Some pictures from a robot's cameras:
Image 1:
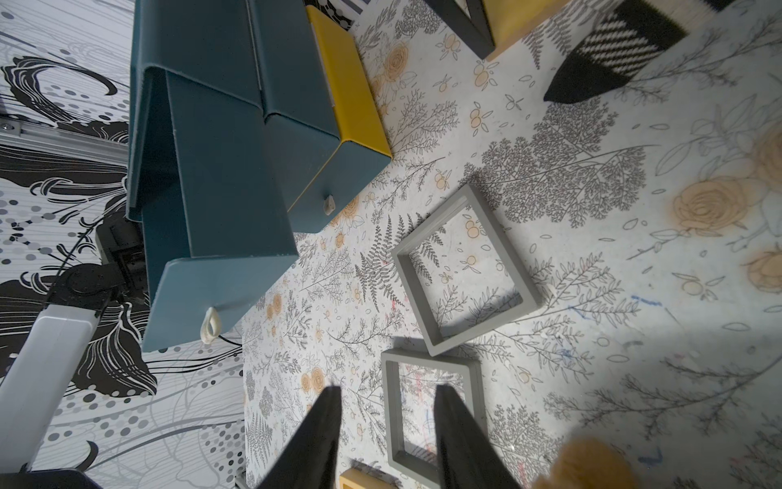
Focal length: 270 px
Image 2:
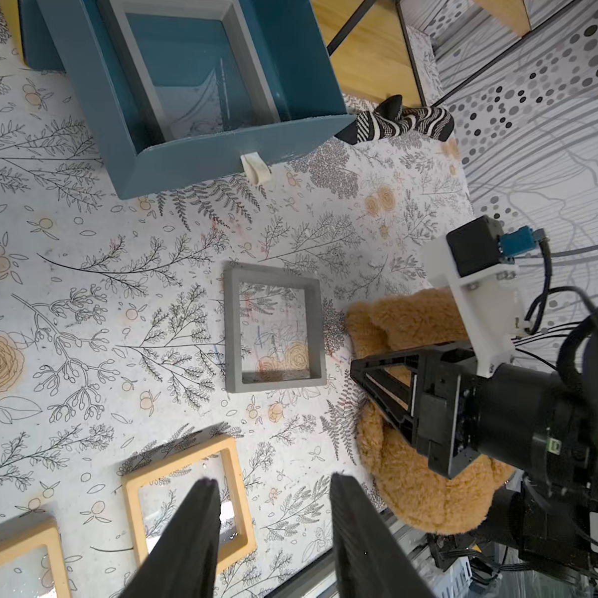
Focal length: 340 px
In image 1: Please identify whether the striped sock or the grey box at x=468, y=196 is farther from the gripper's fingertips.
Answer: The striped sock
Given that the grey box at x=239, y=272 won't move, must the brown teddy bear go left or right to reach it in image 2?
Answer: Left
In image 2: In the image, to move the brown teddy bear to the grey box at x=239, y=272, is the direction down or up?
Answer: Up
